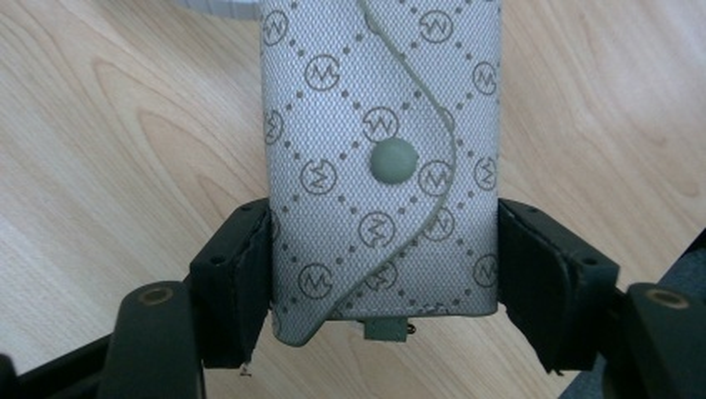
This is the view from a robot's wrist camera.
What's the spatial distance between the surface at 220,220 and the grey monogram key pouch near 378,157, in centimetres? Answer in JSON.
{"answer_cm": 11.5}
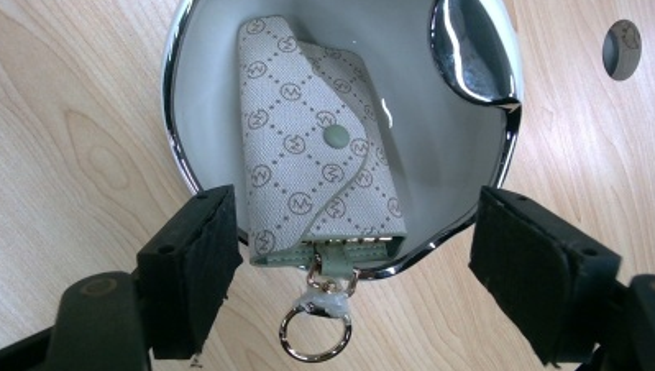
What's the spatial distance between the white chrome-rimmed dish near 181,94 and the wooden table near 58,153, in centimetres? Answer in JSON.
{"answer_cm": 8.9}
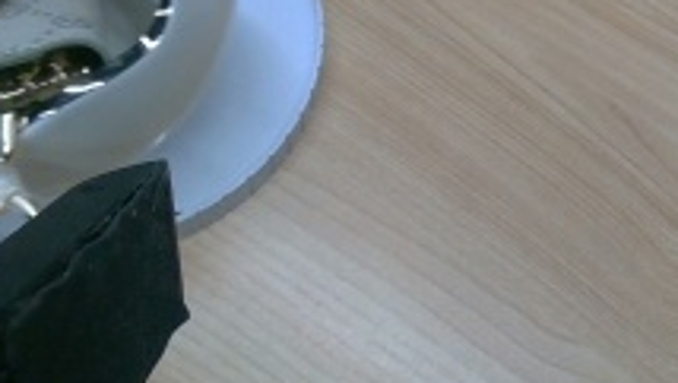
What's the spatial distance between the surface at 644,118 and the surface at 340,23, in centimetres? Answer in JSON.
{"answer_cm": 13.2}
